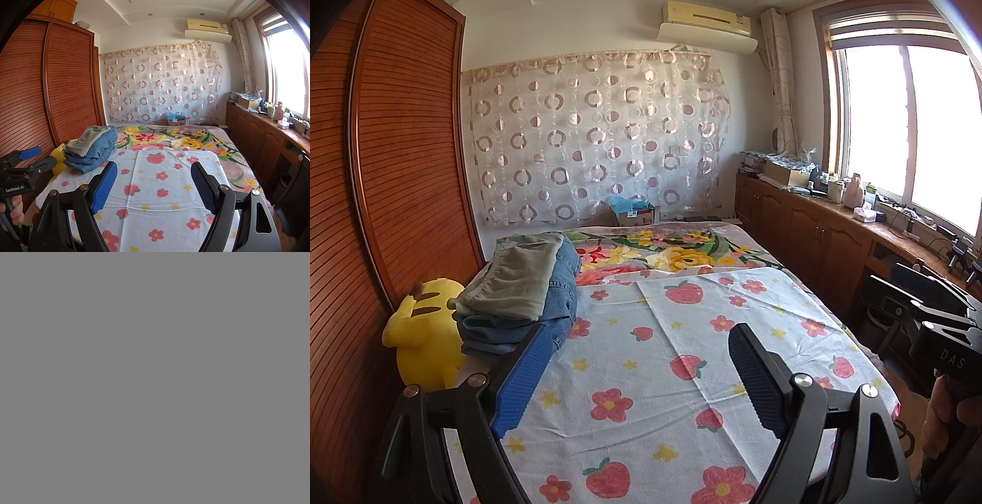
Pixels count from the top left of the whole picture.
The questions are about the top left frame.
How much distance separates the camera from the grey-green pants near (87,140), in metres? Estimated at 0.490 m.
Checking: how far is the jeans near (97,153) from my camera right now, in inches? About 19.3 in from the camera.
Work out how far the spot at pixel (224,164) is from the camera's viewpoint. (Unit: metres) The camera is 0.799 m from the spot at pixel (224,164).
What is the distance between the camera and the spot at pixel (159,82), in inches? It's about 79.7 in away.
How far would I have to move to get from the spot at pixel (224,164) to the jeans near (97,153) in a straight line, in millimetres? I get 865 mm.
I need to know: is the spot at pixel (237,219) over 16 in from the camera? No
